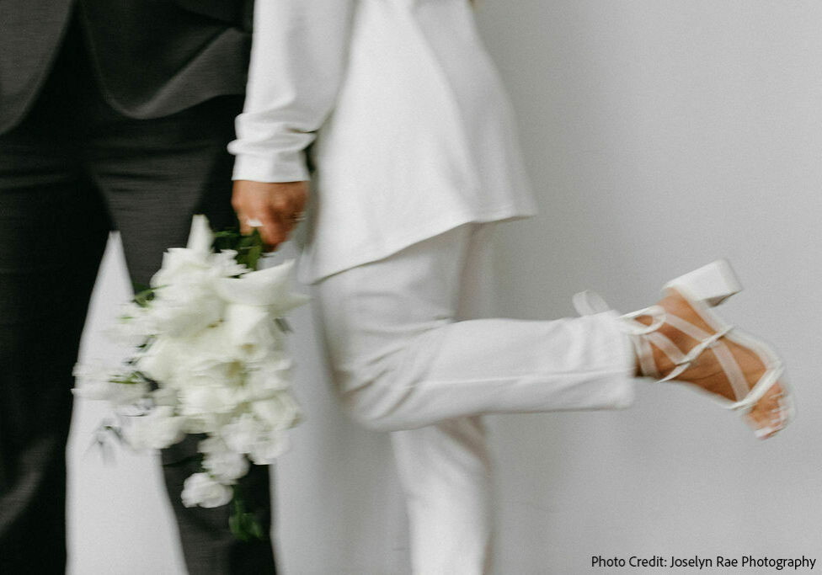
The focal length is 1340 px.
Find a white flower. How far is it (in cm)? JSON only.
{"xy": [263, 290], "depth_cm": 147.7}
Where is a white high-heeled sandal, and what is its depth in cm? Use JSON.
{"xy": [701, 301], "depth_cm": 159.4}
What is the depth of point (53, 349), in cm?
177.2
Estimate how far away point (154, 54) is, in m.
1.616
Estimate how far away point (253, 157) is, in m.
1.582
